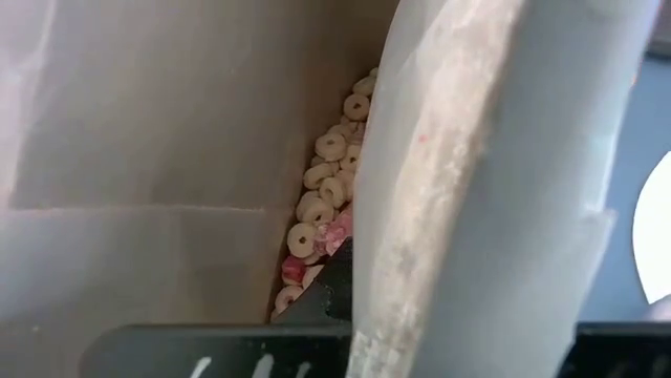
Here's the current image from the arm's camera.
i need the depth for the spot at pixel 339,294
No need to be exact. 7 cm from the camera.
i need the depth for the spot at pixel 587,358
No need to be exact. 4 cm from the camera.
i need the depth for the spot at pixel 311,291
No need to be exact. 7 cm from the camera.
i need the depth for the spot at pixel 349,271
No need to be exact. 8 cm from the camera.
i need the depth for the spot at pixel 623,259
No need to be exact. 33 cm from the camera.
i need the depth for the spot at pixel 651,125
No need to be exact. 38 cm from the camera.
